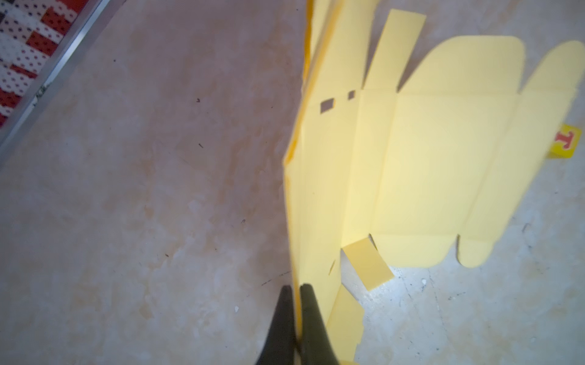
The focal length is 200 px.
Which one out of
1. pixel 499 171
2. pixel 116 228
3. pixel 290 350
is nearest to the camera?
pixel 290 350

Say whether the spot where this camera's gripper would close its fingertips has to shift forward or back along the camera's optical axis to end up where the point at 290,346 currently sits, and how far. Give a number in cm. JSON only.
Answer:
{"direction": "back", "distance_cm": 3.2}

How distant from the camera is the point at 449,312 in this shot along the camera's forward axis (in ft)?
0.791

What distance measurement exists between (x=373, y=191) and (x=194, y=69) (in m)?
0.238

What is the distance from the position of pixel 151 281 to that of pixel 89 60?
0.252 meters

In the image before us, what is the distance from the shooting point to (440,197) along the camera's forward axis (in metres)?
0.225

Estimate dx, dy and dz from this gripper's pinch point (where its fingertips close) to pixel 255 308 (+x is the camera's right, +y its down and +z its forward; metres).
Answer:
(-0.048, 0.093, 0.152)

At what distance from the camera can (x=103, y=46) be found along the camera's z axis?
23.7cm

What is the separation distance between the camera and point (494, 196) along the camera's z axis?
0.228 meters

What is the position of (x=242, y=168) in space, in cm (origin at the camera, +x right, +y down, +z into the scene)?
(-6.3, -1.2, 23.9)

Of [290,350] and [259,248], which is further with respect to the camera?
[259,248]

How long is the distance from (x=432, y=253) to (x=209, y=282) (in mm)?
262

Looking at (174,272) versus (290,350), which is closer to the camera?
(290,350)

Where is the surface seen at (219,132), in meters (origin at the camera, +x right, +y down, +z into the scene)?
(-0.089, -0.051, 0.238)

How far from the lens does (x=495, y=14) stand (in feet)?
0.735

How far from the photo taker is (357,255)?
234 millimetres

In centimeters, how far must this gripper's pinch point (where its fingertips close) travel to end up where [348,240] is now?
15.6

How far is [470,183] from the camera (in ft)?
0.734

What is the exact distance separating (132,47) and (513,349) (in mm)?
553

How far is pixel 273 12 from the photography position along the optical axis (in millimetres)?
230

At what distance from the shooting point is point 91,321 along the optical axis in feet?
0.828

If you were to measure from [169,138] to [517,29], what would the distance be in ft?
1.324

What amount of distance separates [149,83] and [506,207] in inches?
16.74

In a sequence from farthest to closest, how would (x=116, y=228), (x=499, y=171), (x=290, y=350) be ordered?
1. (x=116, y=228)
2. (x=499, y=171)
3. (x=290, y=350)

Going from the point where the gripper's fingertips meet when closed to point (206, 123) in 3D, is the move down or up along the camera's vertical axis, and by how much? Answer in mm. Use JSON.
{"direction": "up", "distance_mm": 112}

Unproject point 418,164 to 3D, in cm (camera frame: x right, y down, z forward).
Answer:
(13.0, -1.6, 22.1)
